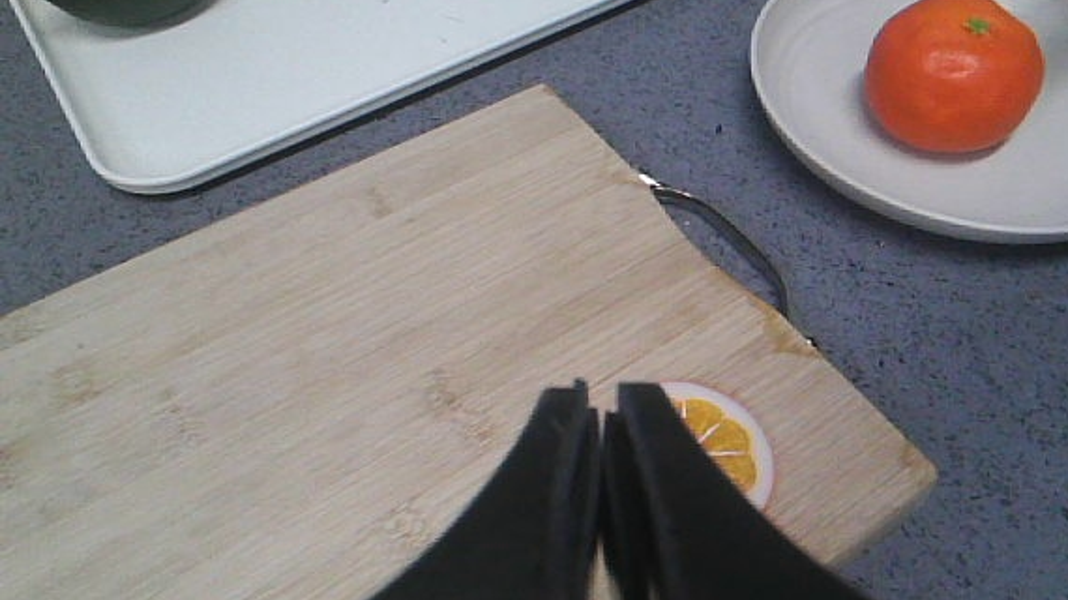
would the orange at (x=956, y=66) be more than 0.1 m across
No
